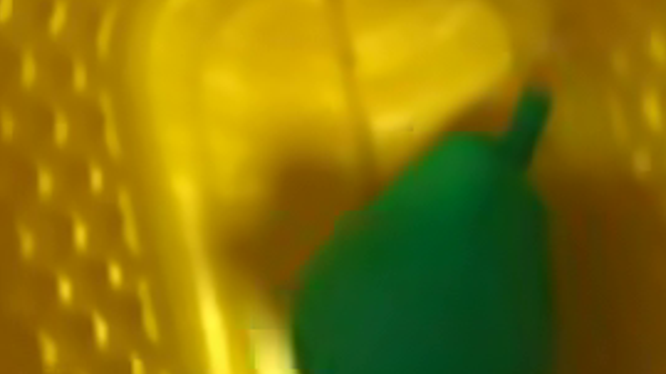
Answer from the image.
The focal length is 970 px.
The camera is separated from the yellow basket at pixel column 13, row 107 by 225 millimeters.
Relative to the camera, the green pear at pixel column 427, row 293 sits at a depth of 252 millimeters.
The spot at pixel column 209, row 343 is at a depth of 275 millimeters.
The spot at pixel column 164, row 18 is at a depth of 276 millimeters.
